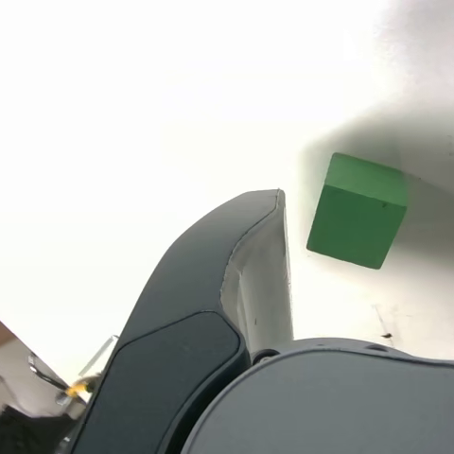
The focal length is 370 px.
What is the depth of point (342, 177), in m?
0.180
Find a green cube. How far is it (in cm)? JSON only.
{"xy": [361, 208], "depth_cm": 17.3}
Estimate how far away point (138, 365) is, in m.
0.067
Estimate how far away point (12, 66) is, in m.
0.219
